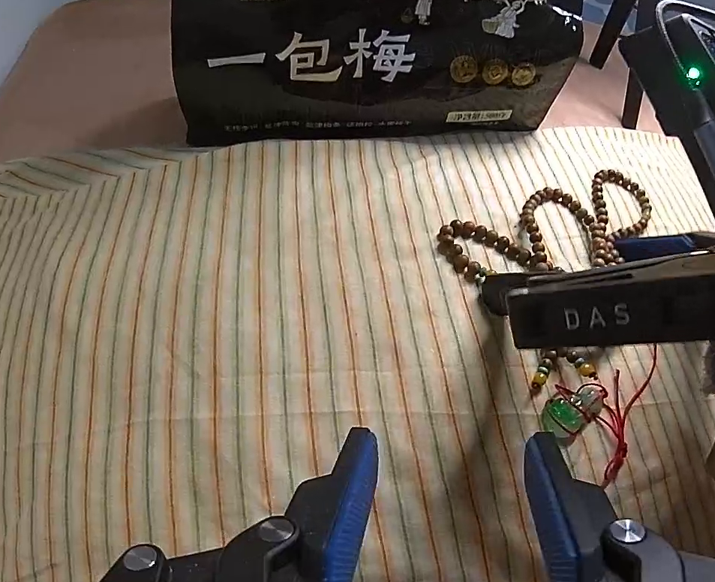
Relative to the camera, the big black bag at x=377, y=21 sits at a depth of 8.7 in.
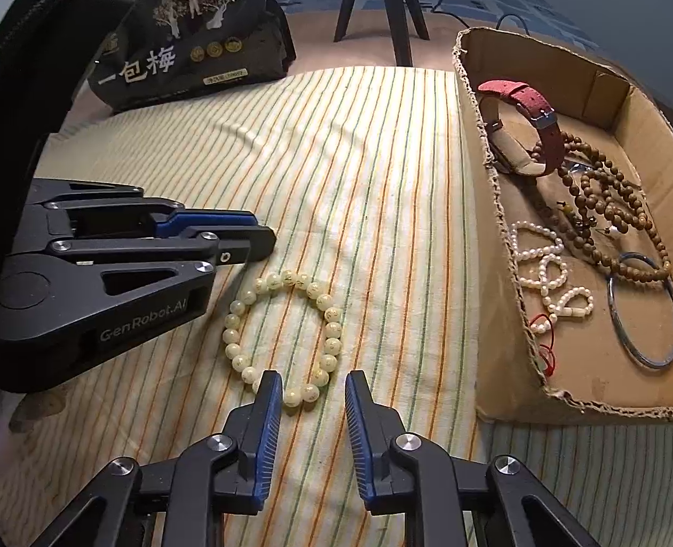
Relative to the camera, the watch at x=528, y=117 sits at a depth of 5.3 in.
